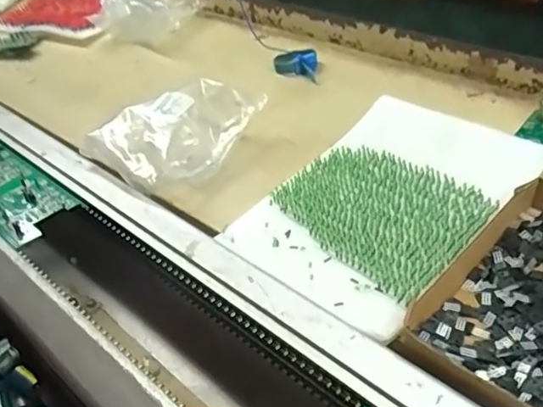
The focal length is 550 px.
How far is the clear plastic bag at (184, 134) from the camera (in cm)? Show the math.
Endpoints: (97, 160), (265, 95)
Real size ≈ 21.8 cm
Apparent size = √((265 - 97)² + (160 - 95)²) = 180 px
Distance from the camera = focal length × real size / apparent size = 550 × 21.8 / 180 = 66.6 cm
